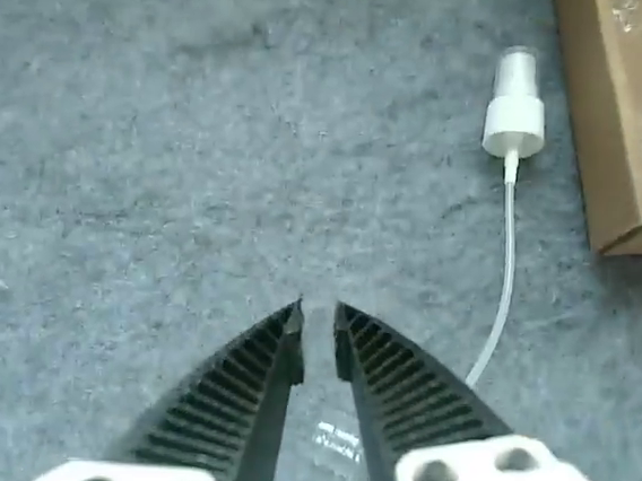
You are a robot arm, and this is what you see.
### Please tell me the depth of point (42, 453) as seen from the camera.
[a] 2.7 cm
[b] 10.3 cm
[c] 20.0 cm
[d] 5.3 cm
[c] 20.0 cm

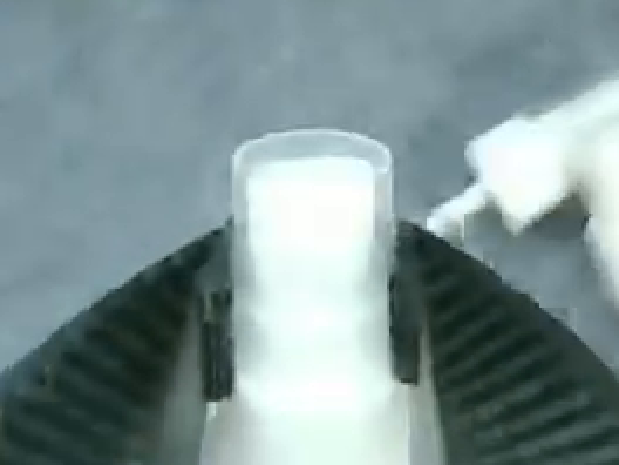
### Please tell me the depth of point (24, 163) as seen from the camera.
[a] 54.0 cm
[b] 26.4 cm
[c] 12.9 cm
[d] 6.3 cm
[b] 26.4 cm

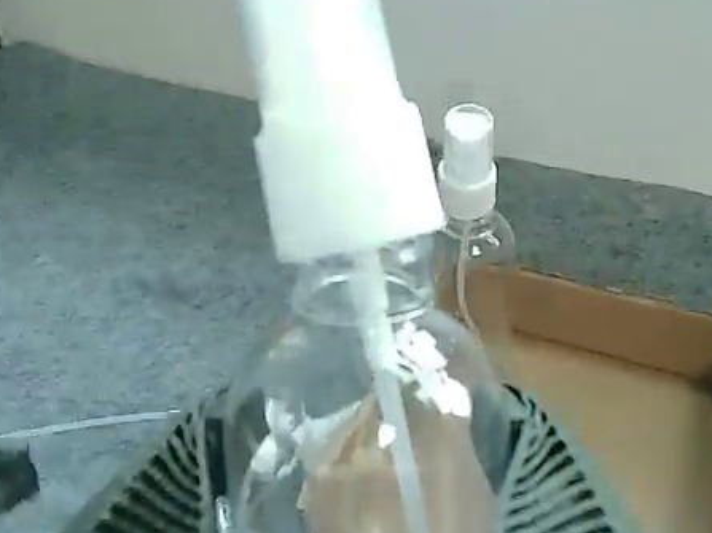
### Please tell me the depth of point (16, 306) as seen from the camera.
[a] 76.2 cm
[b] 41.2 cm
[b] 41.2 cm

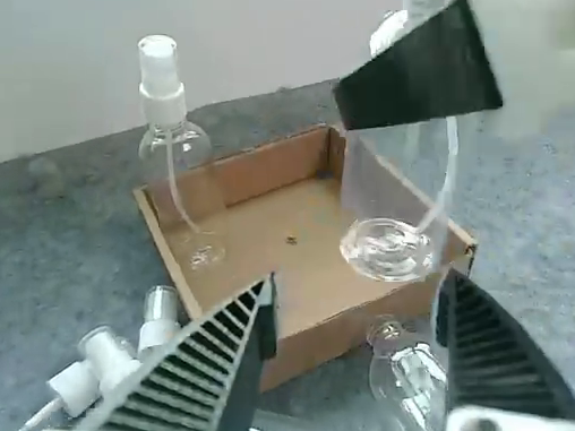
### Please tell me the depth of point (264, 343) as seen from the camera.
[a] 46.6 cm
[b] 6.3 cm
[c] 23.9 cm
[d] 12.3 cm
[d] 12.3 cm

